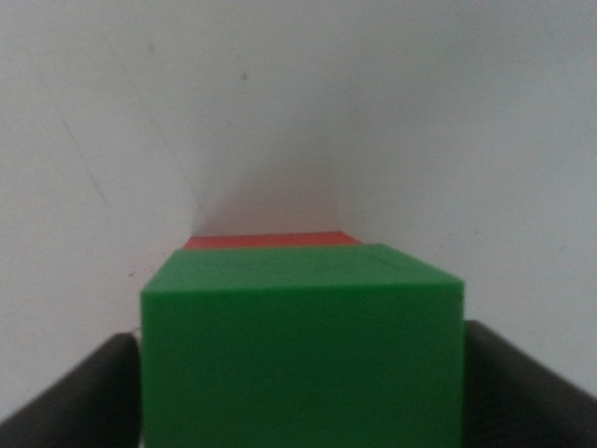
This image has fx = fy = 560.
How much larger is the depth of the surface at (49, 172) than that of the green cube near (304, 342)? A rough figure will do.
9 cm
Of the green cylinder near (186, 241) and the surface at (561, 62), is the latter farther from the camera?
Not in frame
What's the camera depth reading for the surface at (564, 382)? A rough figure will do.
9 cm
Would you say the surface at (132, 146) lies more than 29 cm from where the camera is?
No
